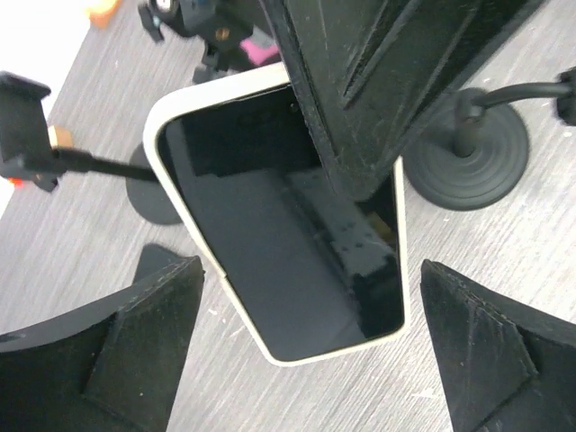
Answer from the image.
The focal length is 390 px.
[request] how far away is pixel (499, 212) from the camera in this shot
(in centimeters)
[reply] Somewhere near 34 cm.
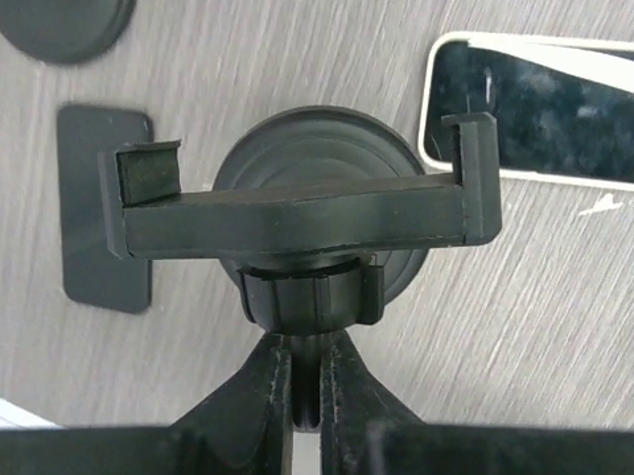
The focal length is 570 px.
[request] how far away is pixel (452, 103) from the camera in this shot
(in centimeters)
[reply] Somewhere near 33 cm.
